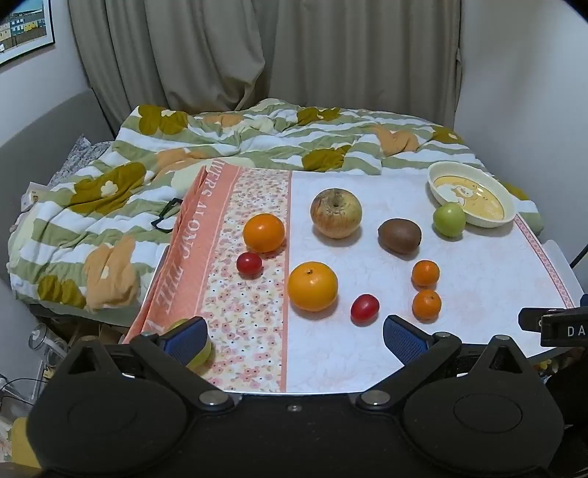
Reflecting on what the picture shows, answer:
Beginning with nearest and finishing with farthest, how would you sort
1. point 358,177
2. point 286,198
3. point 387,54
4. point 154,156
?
point 286,198
point 358,177
point 154,156
point 387,54

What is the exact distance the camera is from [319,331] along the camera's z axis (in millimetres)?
305

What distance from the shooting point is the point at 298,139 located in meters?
1.040

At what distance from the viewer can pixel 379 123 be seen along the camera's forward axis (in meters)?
1.171

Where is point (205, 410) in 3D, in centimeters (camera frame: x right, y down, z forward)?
(-2.1, 3.6, 5.4)

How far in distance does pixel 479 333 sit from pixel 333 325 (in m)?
0.193

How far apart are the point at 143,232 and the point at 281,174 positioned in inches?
17.85

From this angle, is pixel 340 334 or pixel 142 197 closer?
pixel 340 334

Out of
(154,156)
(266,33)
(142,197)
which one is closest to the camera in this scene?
(142,197)

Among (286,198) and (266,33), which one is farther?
(266,33)

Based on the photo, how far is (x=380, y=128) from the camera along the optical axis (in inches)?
40.14

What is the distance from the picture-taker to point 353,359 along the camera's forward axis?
277 millimetres

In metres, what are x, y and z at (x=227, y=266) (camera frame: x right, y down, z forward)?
(-0.093, 0.013, 0.375)

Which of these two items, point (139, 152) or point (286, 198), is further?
point (139, 152)

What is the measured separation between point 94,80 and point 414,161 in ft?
5.837

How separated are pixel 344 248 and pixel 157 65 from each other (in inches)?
57.99

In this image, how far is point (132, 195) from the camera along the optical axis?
0.859 metres

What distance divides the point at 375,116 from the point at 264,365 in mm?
1364

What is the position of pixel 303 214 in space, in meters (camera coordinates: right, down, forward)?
(0.014, -0.067, 0.442)

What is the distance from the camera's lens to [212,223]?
0.439 m

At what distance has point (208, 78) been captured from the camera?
46.86 inches

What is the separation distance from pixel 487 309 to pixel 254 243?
1.102 feet

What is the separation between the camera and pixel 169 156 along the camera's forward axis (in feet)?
3.019
